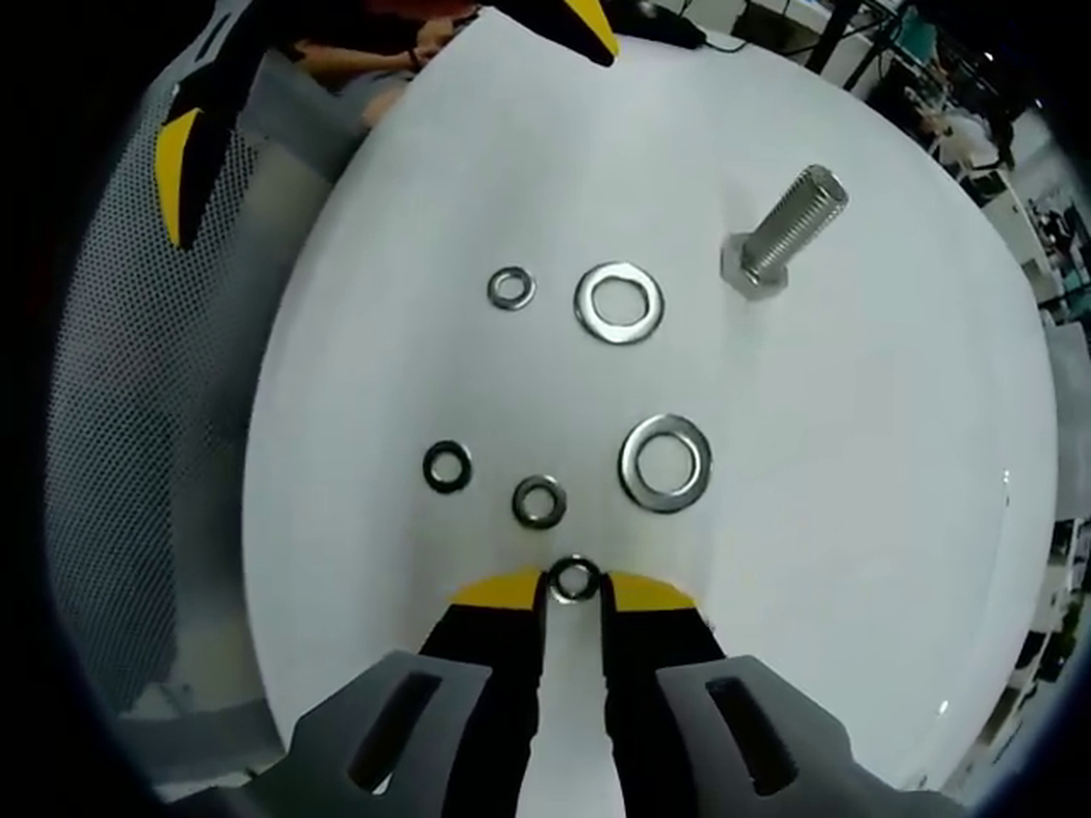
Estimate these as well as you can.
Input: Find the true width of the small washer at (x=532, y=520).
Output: 1.9 cm
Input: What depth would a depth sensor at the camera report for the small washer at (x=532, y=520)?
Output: 12.5 cm
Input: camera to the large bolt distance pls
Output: 12.2 cm
